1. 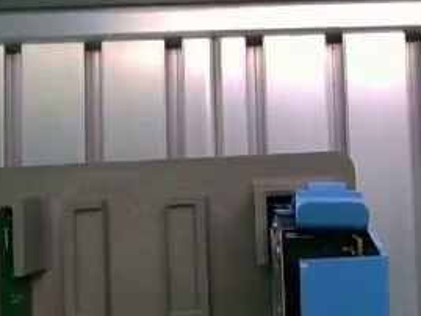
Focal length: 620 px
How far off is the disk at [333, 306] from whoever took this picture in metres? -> ~0.139 metres
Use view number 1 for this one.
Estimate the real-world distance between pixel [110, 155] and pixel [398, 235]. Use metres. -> ~0.145 metres
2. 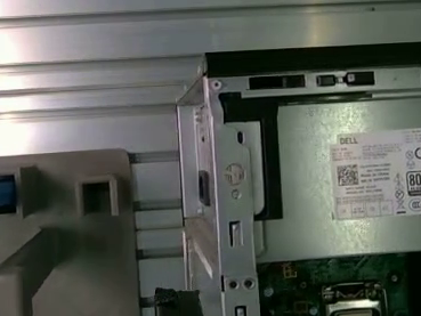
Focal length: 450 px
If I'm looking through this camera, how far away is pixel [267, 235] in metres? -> ~0.226 metres
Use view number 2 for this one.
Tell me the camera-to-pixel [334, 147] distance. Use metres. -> ~0.231 metres
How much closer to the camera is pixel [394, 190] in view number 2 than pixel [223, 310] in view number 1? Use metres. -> 0.055 metres
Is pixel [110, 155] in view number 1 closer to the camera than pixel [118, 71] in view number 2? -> Yes
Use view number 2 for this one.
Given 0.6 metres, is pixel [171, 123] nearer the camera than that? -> Yes
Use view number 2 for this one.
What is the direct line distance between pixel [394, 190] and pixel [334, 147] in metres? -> ~0.037 metres
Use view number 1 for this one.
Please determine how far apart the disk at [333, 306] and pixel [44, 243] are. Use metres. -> ~0.190 metres
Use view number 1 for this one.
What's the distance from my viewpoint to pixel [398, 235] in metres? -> ~0.293 metres
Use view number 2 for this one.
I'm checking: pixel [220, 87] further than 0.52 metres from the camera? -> No
